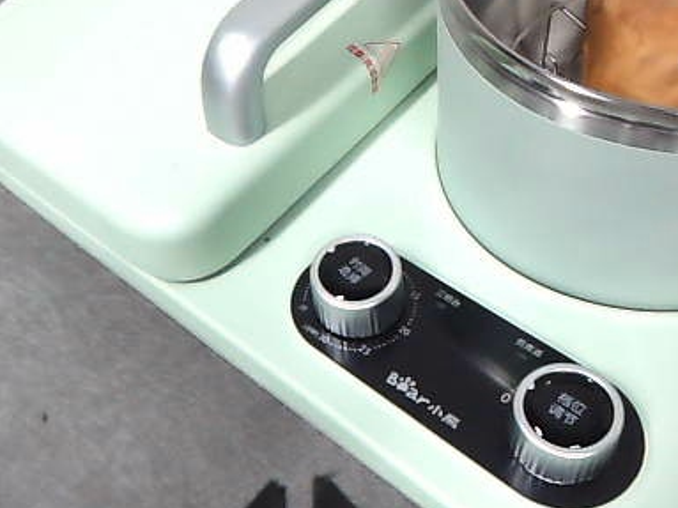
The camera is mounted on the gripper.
depth to the steamer at 600,222: 26 cm
depth at the orange-brown potato at 662,18: 26 cm
the spot at pixel 45,156 camera range: 32 cm
line length the orange-brown potato at 662,18 to the spot at pixel 328,287: 14 cm
camera-to-spot at pixel 78,153 distance: 31 cm
range to the spot at pixel 328,287: 28 cm
viewer distance to the spot at pixel 377,172: 34 cm
range to the spot at pixel 324,388: 28 cm
